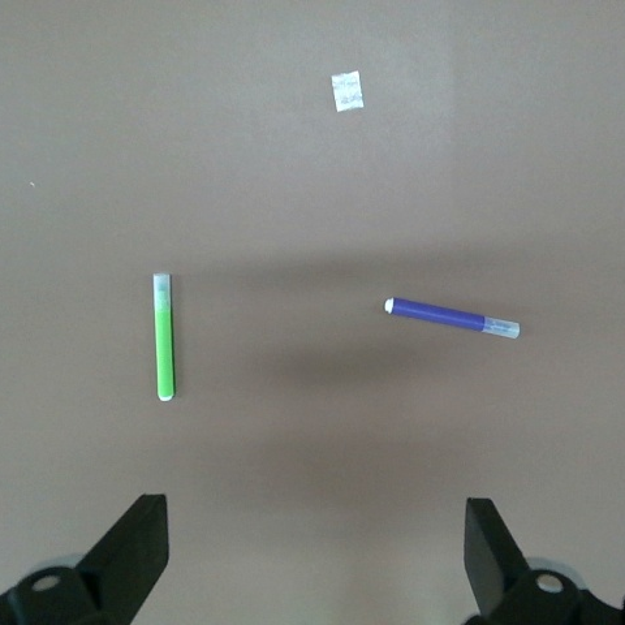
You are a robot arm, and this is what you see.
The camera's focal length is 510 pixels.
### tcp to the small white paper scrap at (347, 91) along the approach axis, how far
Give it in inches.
11.6 inches

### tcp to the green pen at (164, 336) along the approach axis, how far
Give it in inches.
13.3 inches

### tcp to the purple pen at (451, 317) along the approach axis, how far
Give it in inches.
12.9 inches

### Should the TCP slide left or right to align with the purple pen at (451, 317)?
right

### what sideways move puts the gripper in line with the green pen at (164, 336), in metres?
left 0.175 metres

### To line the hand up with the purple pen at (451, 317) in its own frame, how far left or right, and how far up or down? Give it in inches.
right 4.2 inches, up 1.4 inches

